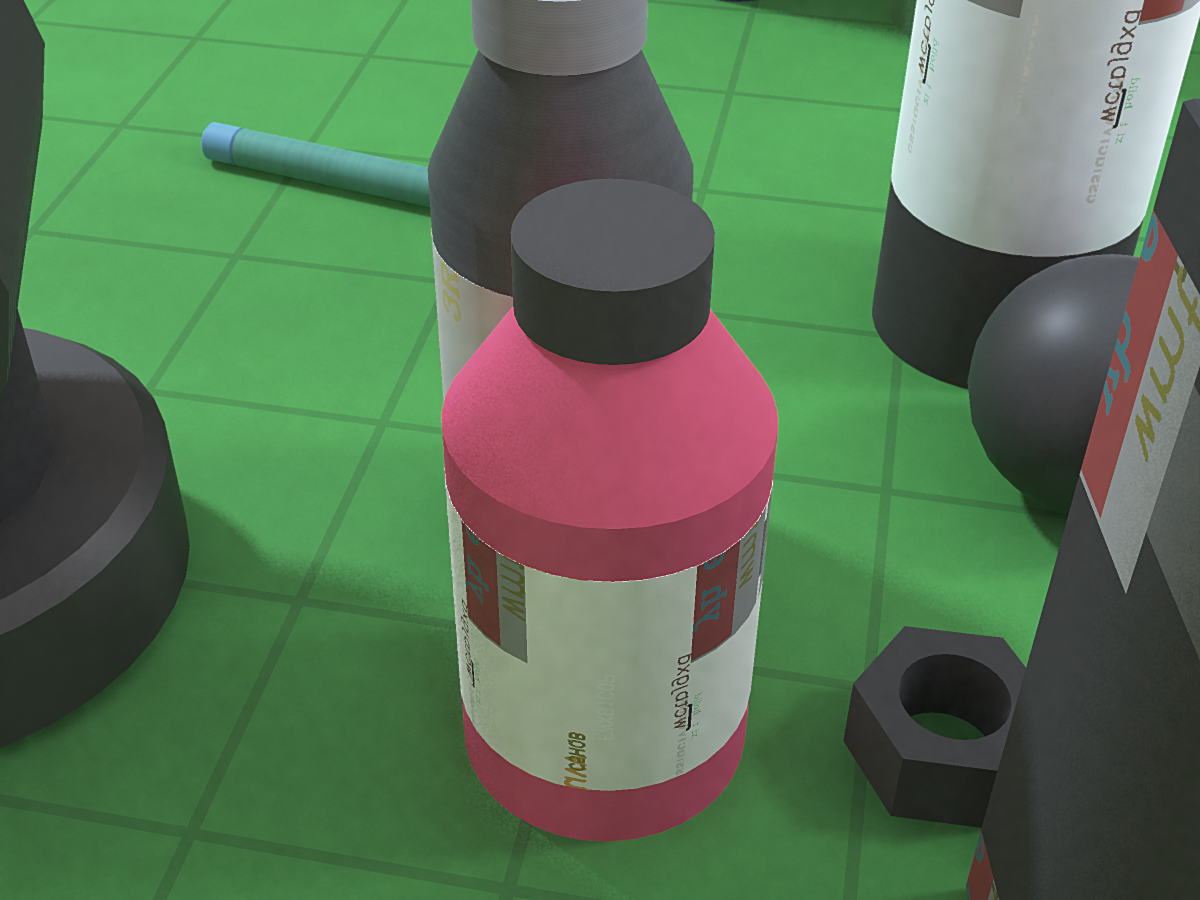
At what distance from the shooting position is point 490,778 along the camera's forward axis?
0.952ft

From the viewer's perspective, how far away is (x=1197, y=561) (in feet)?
0.578

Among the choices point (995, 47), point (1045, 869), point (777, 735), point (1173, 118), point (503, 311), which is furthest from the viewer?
point (1173, 118)

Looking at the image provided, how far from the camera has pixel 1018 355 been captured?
32.5 centimetres

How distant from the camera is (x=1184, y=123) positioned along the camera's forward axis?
17.8 cm

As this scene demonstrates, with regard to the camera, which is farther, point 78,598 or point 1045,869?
point 78,598

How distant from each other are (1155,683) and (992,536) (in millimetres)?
159

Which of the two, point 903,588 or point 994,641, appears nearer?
point 994,641

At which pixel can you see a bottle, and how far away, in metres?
(608,519), 0.235 metres

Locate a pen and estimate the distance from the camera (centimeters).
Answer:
[317, 163], 44.7 centimeters

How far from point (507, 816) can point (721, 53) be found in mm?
306

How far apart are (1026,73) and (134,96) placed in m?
0.285

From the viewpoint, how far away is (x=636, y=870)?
0.282 meters

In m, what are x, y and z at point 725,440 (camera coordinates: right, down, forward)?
(0.019, -0.001, 0.240)

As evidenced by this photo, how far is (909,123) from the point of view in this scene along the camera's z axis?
1.193 feet

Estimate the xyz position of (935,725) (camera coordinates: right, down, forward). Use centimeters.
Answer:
(6.5, 5.3, 30.7)

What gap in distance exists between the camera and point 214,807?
29.1 centimetres

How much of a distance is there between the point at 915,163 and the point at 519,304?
0.529 feet

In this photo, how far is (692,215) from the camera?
9.32 inches
